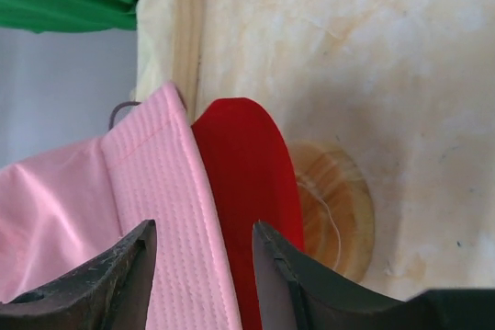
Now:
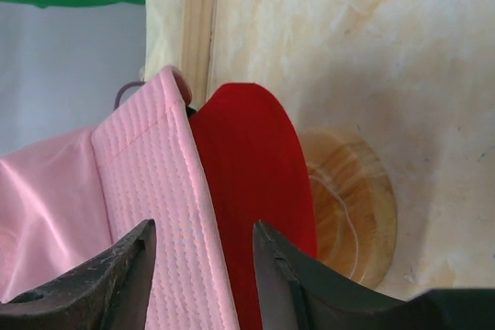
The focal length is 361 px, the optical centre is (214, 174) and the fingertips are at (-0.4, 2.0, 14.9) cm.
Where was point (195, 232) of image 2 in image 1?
[198, 221]
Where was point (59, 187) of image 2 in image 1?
[73, 186]
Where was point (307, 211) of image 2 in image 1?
[295, 214]
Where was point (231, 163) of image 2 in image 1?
[226, 164]
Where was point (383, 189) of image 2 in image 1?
[361, 192]
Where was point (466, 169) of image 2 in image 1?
[431, 169]
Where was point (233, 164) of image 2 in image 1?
[228, 165]
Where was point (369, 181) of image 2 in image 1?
[348, 184]
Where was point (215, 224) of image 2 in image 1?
[215, 213]
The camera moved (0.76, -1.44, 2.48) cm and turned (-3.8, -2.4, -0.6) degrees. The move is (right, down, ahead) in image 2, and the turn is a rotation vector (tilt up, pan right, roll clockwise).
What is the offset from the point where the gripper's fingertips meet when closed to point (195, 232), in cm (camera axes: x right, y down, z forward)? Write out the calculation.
In image 1: (198, 221)
Lens distortion: small
Corrected for the turn = (198, 221) rotated by (3.8, 2.4, 0.6) degrees = (213, 197)
Disparity in y = 197 − 232 = -35 px
Pixels from centre = 197 − 174 = 23 px
Depth = (focal length × move down − pixels from centre × move ahead) ÷ disparity = (361 × (-1.44) − 23 × 2.48) ÷ (-35) = (-519.84 − 57.04) ÷ (-35) = -576.88 ÷ (-35) = 16.5 cm
Right of the camera = (x − centre x) × depth ÷ focal length = (195 − 214) × 16.5 ÷ 361 = -0.9 cm
Down from the camera = (y − centre y) × depth ÷ focal length = (232 − 174) × 16.5 ÷ 361 = 2.7 cm
Offset = (right, down, depth) − fingertips = (-0.9, 2.7, 16.5) − (-0.4, 2.0, 14.9) = (-0.5, 0.7, 1.6) cm
If I closed now, would that point be between the fingertips? maybe
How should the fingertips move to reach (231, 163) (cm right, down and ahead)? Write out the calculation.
In image 1: (226, 164)
Lens distortion: small
Corrected for the turn = (226, 164) rotated by (3.8, 2.4, 0.6) degrees = (241, 140)
Disparity in y = 140 − 163 = -23 px
Pixels from centre = 140 − 174 = -34 px
Depth = (focal length × move down − pixels from centre × move ahead) ÷ disparity = (361 × (-1.44) − (-34) × 2.48) ÷ (-23) = (-519.84 − (-84.32)) ÷ (-23) = -435.52 ÷ (-23) = 18.9 cm
Right of the camera = (x − centre x) × depth ÷ focal length = (231 − 214) × 18.9 ÷ 361 = 0.9 cm
Down from the camera = (y − centre y) × depth ÷ focal length = (163 − 174) × 18.9 ÷ 361 = -0.6 cm
Offset = (right, down, depth) − fingertips = (0.9, -0.6, 18.9) − (-0.4, 2.0, 14.9) = (1.3, -2.6, 4.0) cm
If I closed now, would that point be between the fingertips? no
